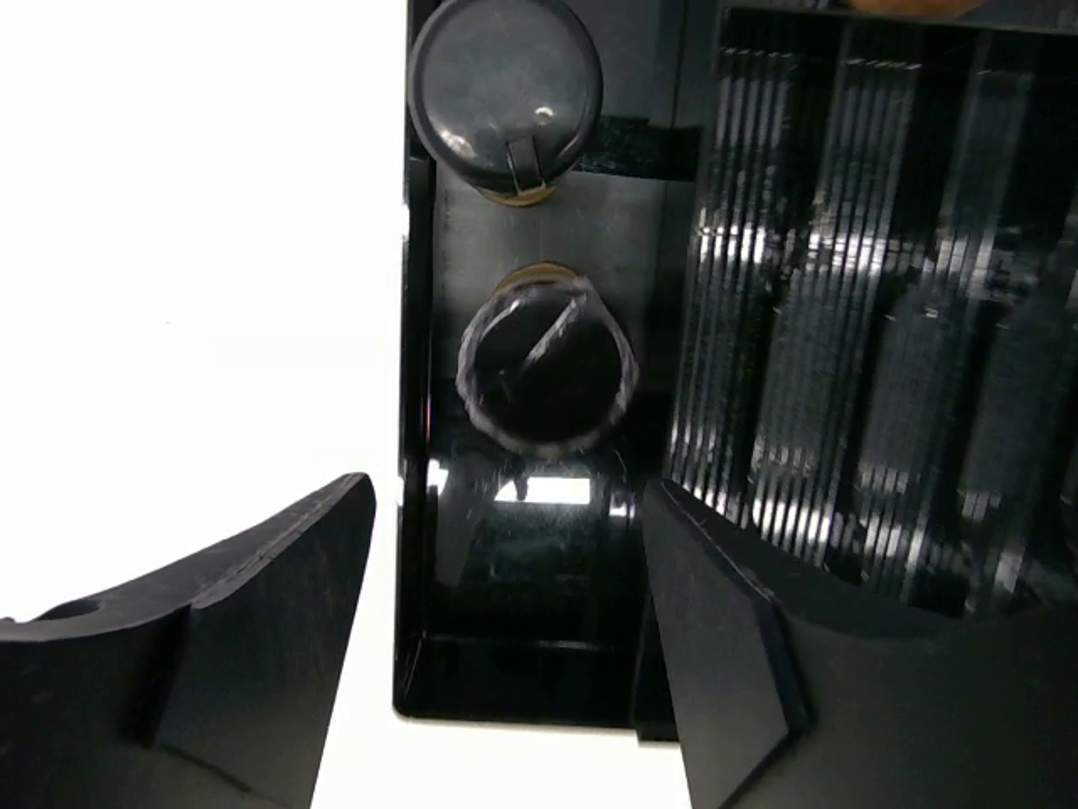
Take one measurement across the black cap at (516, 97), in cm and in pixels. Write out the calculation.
Actual size ~ 4.0 cm
Endpoints: (408, 97), (600, 97)
Size in the image = 600 - 408 = 192 px
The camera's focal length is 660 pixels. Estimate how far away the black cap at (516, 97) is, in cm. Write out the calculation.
Depth = focal length * actual size / size in the image = 660 * 4.0 / 192 = 13.8 cm
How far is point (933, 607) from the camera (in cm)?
27.6
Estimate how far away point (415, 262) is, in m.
0.212
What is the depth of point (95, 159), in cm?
23.9
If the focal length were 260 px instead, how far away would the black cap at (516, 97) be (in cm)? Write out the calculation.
Depth = focal length * actual size / size in the image = 260 * 4.0 / 192 = 5.4 cm
